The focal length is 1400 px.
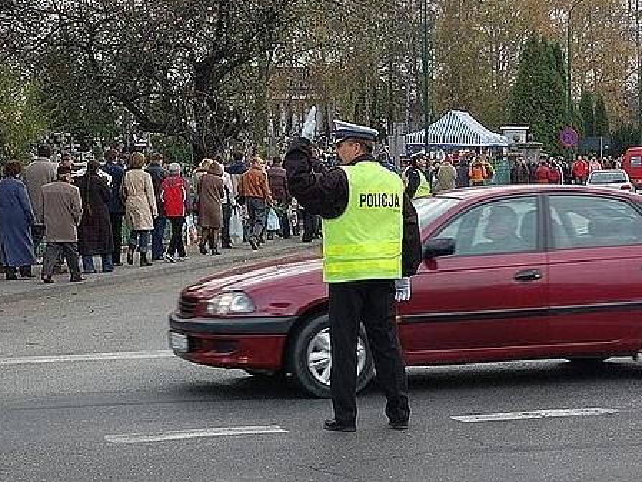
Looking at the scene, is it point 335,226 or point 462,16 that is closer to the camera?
point 335,226

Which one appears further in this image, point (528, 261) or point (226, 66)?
point (226, 66)

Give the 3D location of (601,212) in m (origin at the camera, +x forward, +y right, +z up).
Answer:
(9.77, 1.95, 0.20)

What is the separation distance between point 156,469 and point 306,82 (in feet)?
114

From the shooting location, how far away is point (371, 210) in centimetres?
799

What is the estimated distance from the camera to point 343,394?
8.05m

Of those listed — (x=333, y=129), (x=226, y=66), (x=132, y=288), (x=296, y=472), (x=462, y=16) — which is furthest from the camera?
(x=462, y=16)

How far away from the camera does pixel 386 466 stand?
23.7 ft

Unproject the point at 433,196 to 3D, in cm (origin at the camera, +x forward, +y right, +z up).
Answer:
(1017, 82, 32)

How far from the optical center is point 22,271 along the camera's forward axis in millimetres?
19924

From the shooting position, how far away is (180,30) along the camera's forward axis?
32.6 m

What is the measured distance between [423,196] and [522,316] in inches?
60.4

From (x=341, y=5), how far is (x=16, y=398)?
24968 mm

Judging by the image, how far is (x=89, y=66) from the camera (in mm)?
33244

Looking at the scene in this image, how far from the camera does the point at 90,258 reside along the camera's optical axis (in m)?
20.5

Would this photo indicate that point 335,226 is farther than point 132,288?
No

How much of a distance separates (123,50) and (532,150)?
2768 cm

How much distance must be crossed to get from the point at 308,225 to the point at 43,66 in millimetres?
8197

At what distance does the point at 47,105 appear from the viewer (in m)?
32.4

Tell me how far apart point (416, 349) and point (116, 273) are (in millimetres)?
12164

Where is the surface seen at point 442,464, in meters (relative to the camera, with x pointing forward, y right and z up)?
(7.27, 0.63, -1.16)

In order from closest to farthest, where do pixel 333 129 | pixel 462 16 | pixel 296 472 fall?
pixel 296 472
pixel 333 129
pixel 462 16

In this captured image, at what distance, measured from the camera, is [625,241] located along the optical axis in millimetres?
9703
